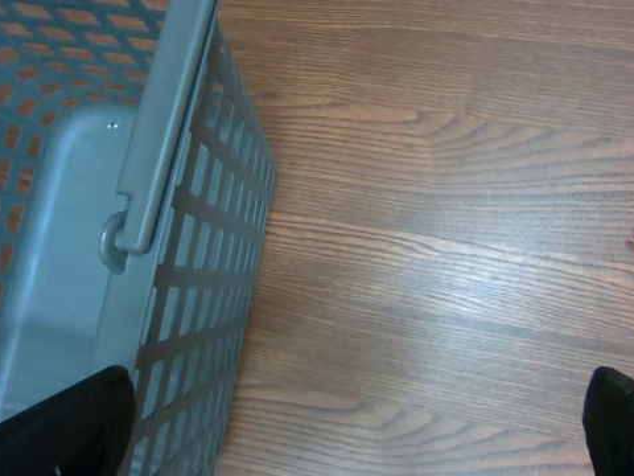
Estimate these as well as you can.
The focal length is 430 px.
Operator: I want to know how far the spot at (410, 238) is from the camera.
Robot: It's about 0.405 m away.
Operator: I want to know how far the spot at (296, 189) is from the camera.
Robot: It's about 0.430 m away.
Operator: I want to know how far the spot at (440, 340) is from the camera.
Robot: It's about 0.388 m away.
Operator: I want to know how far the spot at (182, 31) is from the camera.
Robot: It's about 0.164 m away.
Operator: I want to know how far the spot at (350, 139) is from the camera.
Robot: It's about 0.428 m away.
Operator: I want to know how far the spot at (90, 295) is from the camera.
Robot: It's about 0.445 m away.
